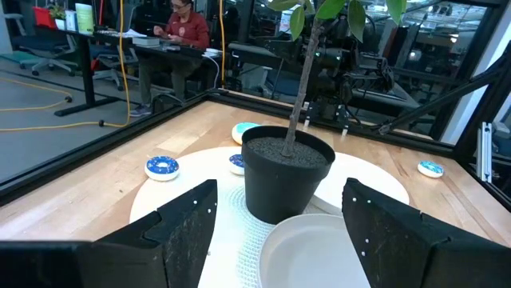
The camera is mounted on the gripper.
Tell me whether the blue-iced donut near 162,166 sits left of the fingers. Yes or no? Yes
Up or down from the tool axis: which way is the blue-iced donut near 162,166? Down
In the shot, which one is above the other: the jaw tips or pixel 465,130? Pixel 465,130
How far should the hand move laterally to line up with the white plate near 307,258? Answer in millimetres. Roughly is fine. 46 mm right
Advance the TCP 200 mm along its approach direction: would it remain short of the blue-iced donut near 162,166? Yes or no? Yes
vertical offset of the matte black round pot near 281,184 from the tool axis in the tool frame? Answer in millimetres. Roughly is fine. 88 mm down
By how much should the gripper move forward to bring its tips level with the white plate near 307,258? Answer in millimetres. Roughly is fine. 136 mm
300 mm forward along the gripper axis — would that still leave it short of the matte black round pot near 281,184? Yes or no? No
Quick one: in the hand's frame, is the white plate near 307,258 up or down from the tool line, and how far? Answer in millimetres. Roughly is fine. 164 mm down
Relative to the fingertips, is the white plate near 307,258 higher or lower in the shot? Lower
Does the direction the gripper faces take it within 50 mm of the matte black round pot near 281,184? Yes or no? No
